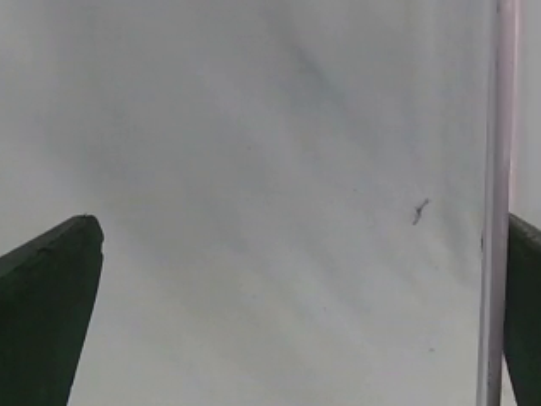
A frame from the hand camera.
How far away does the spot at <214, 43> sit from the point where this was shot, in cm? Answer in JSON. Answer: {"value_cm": 20.7}
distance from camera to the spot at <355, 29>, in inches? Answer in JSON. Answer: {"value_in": 7.7}
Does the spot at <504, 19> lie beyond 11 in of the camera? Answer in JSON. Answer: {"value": false}
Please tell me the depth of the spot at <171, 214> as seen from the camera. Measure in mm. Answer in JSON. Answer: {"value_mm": 235}
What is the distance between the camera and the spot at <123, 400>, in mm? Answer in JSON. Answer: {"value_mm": 276}
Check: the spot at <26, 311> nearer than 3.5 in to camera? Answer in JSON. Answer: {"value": false}
